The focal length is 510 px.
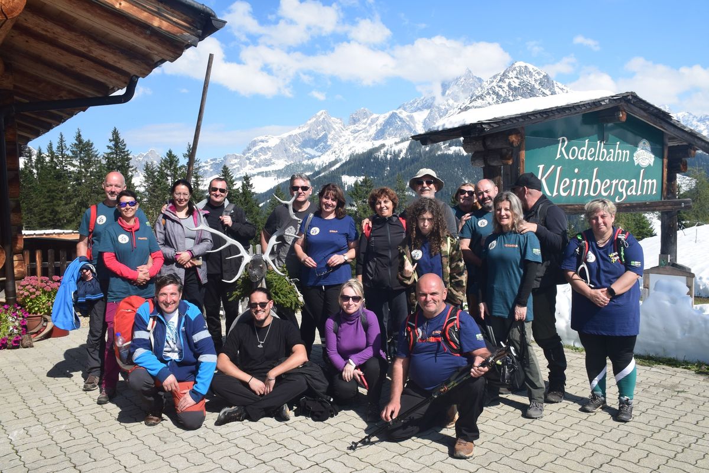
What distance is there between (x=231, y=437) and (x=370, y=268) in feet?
5.86

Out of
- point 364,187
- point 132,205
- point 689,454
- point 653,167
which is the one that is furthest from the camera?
point 364,187

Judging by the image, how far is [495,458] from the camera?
346cm

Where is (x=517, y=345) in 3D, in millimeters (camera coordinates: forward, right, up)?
(4246, 1345, -898)

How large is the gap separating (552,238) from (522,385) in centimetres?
140

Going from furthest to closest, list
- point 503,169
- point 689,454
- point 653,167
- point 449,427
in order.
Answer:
point 653,167
point 503,169
point 449,427
point 689,454

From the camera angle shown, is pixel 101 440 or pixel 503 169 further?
pixel 503 169

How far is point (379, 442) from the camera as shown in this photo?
12.4ft

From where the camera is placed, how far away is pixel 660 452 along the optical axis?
11.5 feet

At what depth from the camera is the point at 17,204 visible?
6.89 m

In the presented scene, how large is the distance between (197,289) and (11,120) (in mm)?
3866

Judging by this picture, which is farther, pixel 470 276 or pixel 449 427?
pixel 470 276

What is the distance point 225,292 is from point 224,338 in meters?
1.76

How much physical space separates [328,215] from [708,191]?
77044 millimetres

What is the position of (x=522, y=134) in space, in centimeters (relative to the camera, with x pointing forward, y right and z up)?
(561, 184, 112)

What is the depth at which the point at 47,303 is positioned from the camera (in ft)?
25.2

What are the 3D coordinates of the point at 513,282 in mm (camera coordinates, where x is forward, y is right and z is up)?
(4227, 1305, -379)

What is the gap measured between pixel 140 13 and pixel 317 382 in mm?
3440

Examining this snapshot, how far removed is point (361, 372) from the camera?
439 cm

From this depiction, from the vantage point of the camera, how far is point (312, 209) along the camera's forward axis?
5.44 metres

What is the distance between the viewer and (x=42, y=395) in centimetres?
511

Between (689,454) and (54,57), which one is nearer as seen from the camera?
(689,454)

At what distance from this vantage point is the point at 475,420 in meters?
3.58
